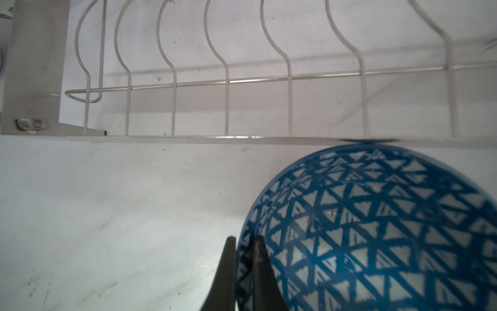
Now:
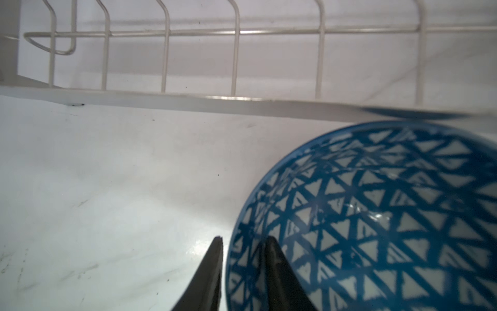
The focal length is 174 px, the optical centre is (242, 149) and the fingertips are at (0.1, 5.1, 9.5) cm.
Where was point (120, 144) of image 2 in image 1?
[136, 173]
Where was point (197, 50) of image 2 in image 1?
[198, 93]
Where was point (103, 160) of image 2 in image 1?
[121, 187]
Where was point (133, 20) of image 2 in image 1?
[147, 71]
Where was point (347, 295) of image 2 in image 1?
[341, 298]
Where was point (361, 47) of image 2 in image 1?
[321, 87]
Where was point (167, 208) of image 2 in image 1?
[177, 226]
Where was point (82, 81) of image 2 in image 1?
[104, 120]
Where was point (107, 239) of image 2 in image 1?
[124, 257]
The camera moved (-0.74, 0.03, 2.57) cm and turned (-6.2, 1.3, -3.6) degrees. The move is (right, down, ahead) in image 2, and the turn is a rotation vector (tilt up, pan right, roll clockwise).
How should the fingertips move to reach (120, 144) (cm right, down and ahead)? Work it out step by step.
In image 1: (136, 173)
Lens distortion: small
Without the rotation = (136, 173) rotated by (6.2, -1.3, 3.6) degrees = (131, 147)
Parallax in x = 131 - 120 = 11 px
Pixels from centre = 131 - 242 = -111 px
Depth = (focal length * move right - pixels from centre * move ahead) / parallax = (174 * (-0.74) - (-111) * 2.57) / 11 = (-128.76 - (-285.27)) / 11 = 156.51 / 11 = 14.2 cm
Right of the camera = (x - centre x) * depth / focal length = (120 - 242) * 14.2 / 174 = -10.0 cm
Down from the camera = (y - centre y) * depth / focal length = (144 - 149) * 14.2 / 174 = -0.4 cm
From the fingertips = (right, down, depth) - fingertips = (-10.0, -0.4, 14.2) - (0.1, 5.1, 9.5) = (-10.1, -5.5, 4.7) cm
Between the fingers? no
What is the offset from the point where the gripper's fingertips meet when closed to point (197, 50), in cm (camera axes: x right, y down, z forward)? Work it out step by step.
In image 1: (198, 93)
Lens distortion: small
Without the rotation = (198, 93) rotated by (6.2, -1.3, 3.6) degrees = (196, 68)
Parallax in y = 68 - 50 = 18 px
Pixels from centre = 68 - 149 = -81 px
Depth = (focal length * move down - pixels from centre * move ahead) / parallax = (174 * 0.03 - (-81) * 2.57) / 18 = (5.22 - (-208.17)) / 18 = 213.39 / 18 = 11.9 cm
Right of the camera: about -3.1 cm
Down from the camera: about -6.3 cm
From the fingertips = (right, down, depth) - fingertips = (-3.1, -6.3, 11.9) - (0.1, 5.1, 9.5) = (-3.2, -11.4, 2.4) cm
Between the fingers? no
